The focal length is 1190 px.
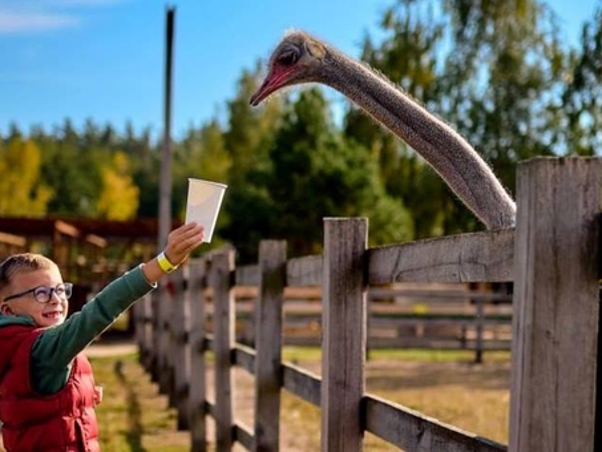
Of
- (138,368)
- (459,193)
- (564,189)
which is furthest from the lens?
(138,368)

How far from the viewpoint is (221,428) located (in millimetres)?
6953

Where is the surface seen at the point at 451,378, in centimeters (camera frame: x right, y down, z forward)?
(192, 195, 1534)

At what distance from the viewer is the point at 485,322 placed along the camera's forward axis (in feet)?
61.1

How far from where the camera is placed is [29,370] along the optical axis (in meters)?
3.28

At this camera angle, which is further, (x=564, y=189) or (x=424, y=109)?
(x=424, y=109)

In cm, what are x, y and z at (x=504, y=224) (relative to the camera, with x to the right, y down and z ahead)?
(63, -1, 372)

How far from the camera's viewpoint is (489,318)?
20.6 meters

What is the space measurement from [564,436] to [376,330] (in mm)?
22018

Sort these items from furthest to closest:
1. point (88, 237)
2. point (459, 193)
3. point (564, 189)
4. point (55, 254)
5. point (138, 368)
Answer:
1. point (88, 237)
2. point (55, 254)
3. point (138, 368)
4. point (459, 193)
5. point (564, 189)

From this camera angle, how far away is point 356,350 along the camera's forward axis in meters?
3.95

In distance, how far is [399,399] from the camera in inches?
478

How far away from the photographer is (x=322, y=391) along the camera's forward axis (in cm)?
410

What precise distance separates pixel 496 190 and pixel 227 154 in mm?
40683

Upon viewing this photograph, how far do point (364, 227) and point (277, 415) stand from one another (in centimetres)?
187

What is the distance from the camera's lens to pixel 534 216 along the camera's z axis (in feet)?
7.39

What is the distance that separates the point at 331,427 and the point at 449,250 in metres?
1.16

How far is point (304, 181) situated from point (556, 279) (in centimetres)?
2780

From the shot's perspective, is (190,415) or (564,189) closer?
(564,189)

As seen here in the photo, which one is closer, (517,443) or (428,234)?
(517,443)

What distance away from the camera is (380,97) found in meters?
4.43

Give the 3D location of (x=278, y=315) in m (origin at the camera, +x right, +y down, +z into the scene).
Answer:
(-0.11, 0.42, 5.65)

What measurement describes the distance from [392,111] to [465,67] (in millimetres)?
22108
